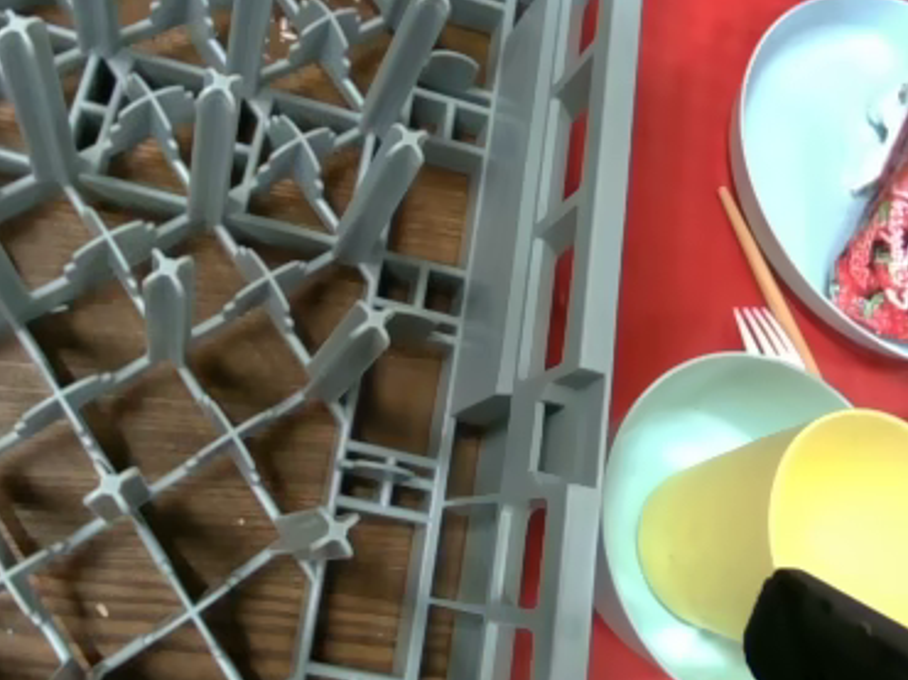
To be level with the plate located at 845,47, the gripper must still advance 33.3 centimetres.
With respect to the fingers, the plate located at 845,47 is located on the right.
